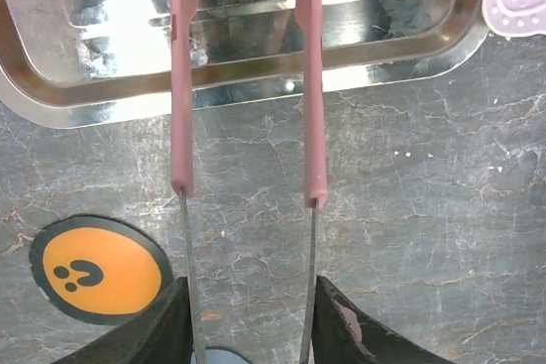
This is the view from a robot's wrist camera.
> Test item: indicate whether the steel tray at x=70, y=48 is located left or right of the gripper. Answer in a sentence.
To reach the steel tray at x=70, y=48, the hand has to go left.
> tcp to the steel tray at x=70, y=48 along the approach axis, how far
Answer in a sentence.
The forward distance from the fingertips along the approach axis to the steel tray at x=70, y=48 is 0.129 m.
